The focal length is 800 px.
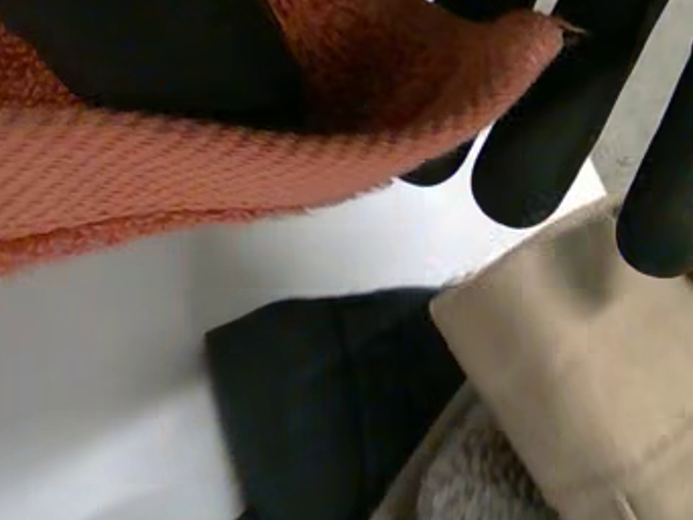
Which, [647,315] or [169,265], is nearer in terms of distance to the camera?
[647,315]

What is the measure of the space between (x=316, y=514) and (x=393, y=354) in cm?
4.2

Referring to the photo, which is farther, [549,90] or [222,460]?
[222,460]

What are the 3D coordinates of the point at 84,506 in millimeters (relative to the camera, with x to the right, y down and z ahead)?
(-53, 50, 167)

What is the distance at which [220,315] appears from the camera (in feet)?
0.703

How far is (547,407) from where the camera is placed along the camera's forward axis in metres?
0.120

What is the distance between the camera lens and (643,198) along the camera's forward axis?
4.36 inches

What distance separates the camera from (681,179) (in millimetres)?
108

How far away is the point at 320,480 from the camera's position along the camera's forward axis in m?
0.181

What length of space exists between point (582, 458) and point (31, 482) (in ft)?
0.350

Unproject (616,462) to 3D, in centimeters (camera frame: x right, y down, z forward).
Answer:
(4.0, 3.0, 11.5)

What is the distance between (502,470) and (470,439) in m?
0.011

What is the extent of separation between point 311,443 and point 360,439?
0.011 m

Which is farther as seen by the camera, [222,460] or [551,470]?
[222,460]

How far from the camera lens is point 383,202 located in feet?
0.943

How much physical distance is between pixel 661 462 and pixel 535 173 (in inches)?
1.89

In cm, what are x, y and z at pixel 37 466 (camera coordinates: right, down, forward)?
(-6.1, 4.1, 16.4)

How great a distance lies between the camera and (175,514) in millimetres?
180

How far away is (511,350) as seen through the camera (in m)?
0.121

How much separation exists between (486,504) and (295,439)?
5.4 centimetres

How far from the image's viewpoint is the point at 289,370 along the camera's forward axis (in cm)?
18.6
